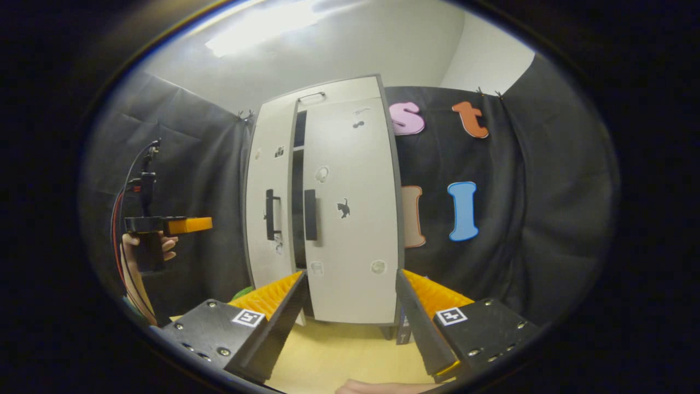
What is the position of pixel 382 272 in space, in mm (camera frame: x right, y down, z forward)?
(87, 224, 445)

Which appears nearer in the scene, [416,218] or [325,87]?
[325,87]

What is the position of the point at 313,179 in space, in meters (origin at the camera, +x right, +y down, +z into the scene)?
(-0.114, -0.074, 0.509)

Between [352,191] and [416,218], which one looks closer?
[352,191]

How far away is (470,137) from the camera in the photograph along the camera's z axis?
0.703 metres

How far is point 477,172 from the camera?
705 millimetres

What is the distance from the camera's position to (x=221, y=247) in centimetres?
86.7

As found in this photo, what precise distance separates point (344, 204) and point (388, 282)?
0.912 ft

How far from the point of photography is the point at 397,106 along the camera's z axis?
2.581 ft

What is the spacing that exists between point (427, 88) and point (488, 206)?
81.1 cm

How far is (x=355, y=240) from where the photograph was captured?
46.8 cm

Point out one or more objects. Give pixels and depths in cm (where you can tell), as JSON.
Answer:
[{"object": "cabinet", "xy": [350, 219], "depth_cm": 47.5}, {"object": "small box", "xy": [403, 329]}]

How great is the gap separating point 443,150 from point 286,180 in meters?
0.719

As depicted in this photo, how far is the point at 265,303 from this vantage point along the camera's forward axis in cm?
8.7

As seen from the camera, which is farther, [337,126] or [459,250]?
[459,250]

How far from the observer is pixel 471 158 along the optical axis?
70.9 cm

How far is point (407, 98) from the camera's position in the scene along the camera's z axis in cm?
77.4

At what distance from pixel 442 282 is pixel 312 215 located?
780mm
